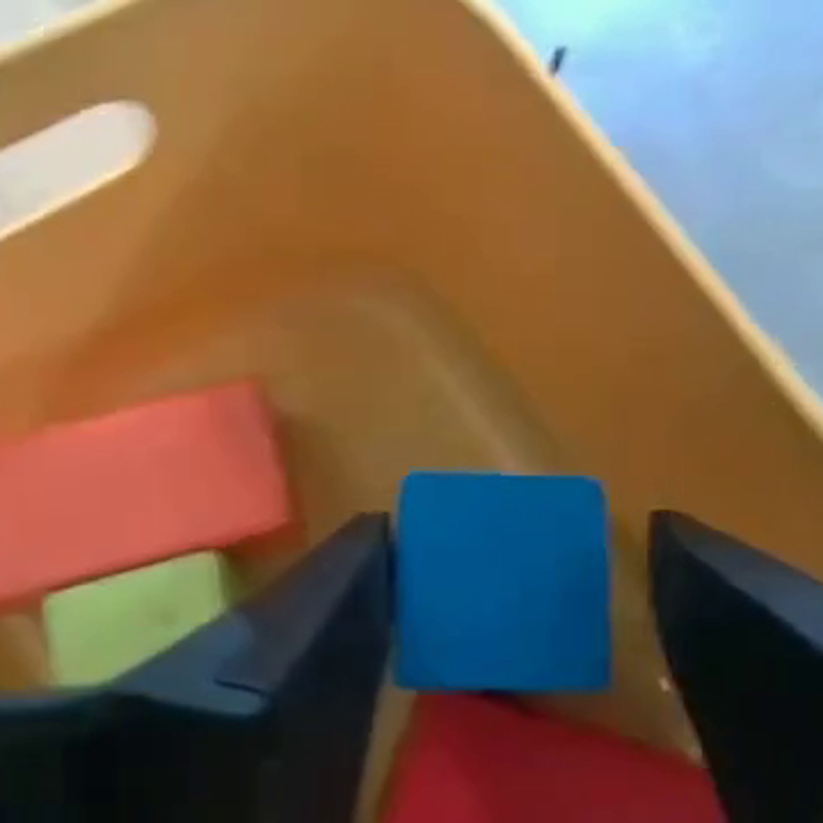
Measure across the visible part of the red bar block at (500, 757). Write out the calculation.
Real size ≈ 4.4 cm
Edge pixels: (401, 757), (673, 757)
Size in pixels = 673 - 401 = 272 px
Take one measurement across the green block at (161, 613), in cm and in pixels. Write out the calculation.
Real size ≈ 2.8 cm
Edge pixels: (49, 644), (228, 595)
Size in pixels = √((228 - 49)² + (644 - 595)²) = 186 px
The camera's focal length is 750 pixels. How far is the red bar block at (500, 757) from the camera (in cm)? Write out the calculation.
Depth = focal length × real size / size in pixels = 750 × 4.4 / 272 = 12.1 cm
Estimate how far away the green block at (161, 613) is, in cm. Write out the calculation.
Depth = focal length × real size / size in pixels = 750 × 2.8 / 186 = 11.3 cm
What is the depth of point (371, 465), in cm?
14.5
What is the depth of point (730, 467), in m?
0.11
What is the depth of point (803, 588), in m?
0.08
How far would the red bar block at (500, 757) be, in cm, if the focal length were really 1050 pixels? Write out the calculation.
Depth = focal length × real size / size in pixels = 1050 × 4.4 / 272 = 17.0 cm
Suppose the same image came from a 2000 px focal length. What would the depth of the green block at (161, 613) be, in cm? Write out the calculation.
Depth = focal length × real size / size in pixels = 2000 × 2.8 / 186 = 30.1 cm
